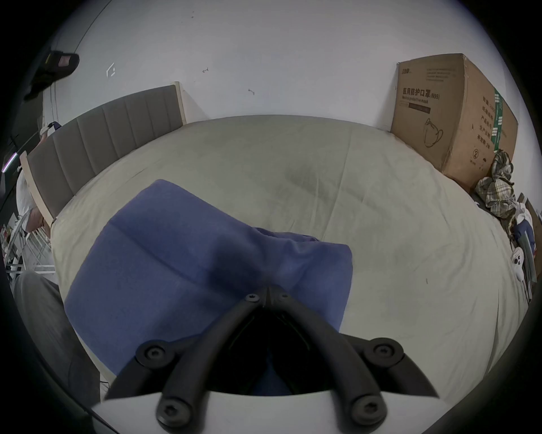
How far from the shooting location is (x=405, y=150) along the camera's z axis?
0.45 metres

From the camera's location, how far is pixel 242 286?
118mm

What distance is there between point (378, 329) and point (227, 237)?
15.3 centimetres

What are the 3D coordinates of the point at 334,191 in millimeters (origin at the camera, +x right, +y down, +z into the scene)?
(95, -38, 227)

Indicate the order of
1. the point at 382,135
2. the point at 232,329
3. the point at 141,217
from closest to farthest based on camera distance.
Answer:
the point at 232,329 < the point at 141,217 < the point at 382,135

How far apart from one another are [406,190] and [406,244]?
0.15m

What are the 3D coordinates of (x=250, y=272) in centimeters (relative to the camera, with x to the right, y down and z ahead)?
(-1.6, 4.4, 12.1)

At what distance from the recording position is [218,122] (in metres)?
0.80

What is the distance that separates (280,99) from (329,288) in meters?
1.08

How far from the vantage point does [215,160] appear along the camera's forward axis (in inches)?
12.91

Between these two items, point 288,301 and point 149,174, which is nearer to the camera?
point 288,301

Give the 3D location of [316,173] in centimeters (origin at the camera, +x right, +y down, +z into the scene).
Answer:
(8.0, -7.9, 27.0)

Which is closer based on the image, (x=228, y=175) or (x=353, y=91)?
(x=228, y=175)

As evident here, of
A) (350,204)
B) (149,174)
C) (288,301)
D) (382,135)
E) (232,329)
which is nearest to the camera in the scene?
(232,329)

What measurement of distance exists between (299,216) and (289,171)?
0.12m

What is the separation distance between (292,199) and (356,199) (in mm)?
95

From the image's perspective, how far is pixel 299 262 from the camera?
0.12m

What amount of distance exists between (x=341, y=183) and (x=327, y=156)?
0.385 ft

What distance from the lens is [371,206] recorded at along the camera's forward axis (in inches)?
7.92

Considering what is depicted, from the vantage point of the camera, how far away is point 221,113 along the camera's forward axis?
96.9 cm

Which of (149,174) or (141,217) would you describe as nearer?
(141,217)

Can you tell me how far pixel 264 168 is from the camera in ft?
0.94

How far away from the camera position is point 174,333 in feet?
0.28
